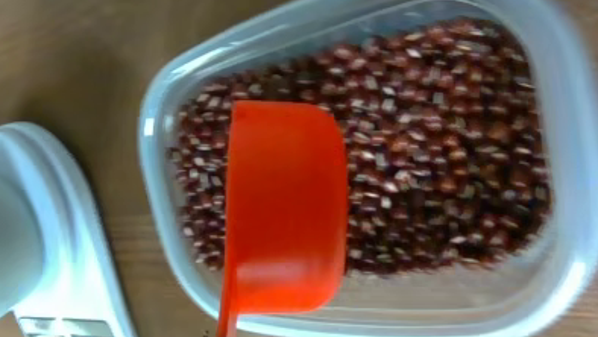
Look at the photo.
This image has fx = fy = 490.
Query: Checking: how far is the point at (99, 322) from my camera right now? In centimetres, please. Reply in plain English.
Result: The camera is separated from the point at (99, 322) by 35.0 cm.
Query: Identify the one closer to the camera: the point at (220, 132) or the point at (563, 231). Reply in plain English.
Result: Weighing the point at (220, 132) against the point at (563, 231) for camera distance, the nearer is the point at (563, 231).
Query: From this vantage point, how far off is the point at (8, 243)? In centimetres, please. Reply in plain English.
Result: Along the camera's viewing axis, the point at (8, 243) is 30.6 cm out.
